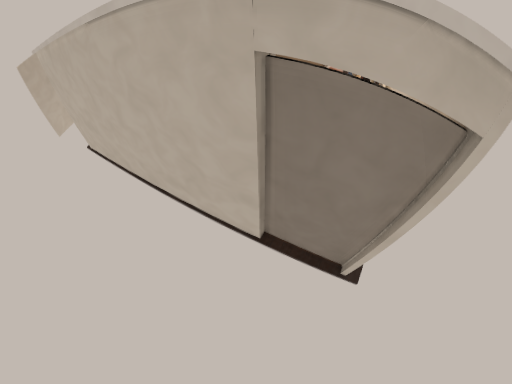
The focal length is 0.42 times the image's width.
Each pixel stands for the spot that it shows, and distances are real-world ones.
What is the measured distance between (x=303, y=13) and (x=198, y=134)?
4.048 ft

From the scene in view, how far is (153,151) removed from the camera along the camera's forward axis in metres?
2.361

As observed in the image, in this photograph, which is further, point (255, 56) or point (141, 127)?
point (141, 127)

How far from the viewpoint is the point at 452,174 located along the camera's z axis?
81.2 centimetres

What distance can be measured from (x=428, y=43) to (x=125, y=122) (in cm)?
274.6

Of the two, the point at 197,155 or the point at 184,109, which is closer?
the point at 184,109

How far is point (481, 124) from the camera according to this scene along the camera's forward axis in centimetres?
53.9

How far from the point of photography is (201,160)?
196.9cm

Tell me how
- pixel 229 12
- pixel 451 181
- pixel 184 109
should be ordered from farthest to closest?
pixel 184 109 > pixel 451 181 > pixel 229 12

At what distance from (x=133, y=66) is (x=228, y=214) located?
78.16 inches

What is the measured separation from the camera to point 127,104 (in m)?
1.810

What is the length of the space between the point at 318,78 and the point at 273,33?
1.100 feet

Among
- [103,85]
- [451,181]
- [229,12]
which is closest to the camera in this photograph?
[229,12]

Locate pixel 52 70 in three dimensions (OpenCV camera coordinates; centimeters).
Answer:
(-340.3, -203.2, 204.9)

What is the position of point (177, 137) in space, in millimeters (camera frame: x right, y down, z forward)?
(-718, -499, 1852)

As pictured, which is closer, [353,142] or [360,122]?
[360,122]

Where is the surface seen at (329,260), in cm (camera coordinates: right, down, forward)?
(96.2, 89.6, 263.0)

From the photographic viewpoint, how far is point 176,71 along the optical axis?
1.209 m

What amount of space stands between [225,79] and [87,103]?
2637 millimetres

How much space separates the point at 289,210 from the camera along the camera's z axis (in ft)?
7.060

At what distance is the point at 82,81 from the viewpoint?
187.3cm

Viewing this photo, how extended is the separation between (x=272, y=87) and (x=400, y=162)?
34.69 inches

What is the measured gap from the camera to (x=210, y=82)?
1.175 metres
